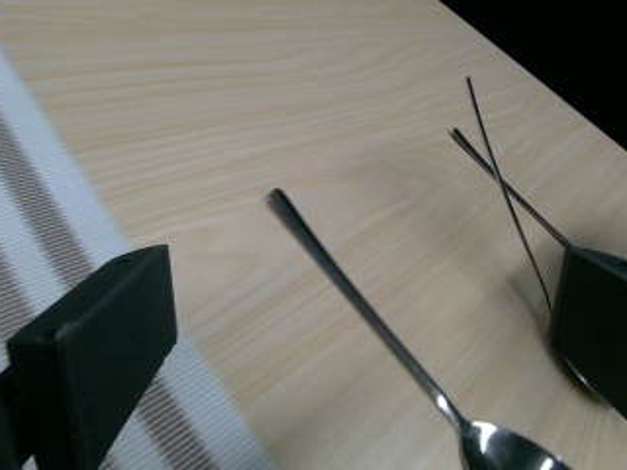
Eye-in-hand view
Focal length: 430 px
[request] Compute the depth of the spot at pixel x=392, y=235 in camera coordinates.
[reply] Looks like 22.9 centimeters.
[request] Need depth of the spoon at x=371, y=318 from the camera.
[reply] 19.0 centimeters or so.
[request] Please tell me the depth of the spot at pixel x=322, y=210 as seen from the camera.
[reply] About 22.1 centimeters from the camera.
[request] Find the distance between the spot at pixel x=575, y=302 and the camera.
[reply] 8.7 centimeters.
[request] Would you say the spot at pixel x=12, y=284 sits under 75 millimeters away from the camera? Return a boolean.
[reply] false
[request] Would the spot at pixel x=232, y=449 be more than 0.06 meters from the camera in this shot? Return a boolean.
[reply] true
